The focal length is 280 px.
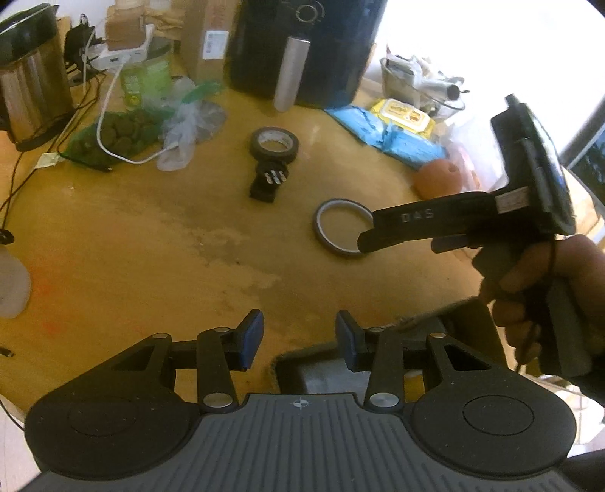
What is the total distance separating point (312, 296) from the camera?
29.8cm

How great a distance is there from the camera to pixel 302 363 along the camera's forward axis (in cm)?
21.2

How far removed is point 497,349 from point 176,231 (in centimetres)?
37.7

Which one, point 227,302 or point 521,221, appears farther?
point 227,302

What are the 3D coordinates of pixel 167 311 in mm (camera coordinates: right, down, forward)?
(-132, 58, 254)

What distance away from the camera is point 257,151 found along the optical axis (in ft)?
1.222

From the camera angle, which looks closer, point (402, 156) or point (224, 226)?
point (224, 226)

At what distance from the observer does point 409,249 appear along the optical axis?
1.191 ft

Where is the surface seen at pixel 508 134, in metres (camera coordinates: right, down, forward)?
(0.141, -0.081, 0.140)

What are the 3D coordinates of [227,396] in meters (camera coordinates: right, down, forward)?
(-0.018, 0.035, 0.061)

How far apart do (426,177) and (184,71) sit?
532 mm

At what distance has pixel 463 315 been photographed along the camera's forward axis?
274mm

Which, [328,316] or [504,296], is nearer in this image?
[504,296]

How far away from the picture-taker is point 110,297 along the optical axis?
243 millimetres

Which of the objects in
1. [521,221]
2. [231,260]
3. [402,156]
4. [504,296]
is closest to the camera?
[521,221]

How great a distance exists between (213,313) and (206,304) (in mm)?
12

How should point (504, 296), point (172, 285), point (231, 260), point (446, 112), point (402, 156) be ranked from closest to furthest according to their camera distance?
1. point (504, 296)
2. point (172, 285)
3. point (231, 260)
4. point (402, 156)
5. point (446, 112)

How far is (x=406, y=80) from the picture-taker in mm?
453

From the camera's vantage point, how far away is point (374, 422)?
2.08 inches

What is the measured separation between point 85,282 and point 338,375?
0.907ft

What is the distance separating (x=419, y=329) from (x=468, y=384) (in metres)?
0.227

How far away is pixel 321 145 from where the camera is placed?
0.431 meters

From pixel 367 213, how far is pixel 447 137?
11.13 inches
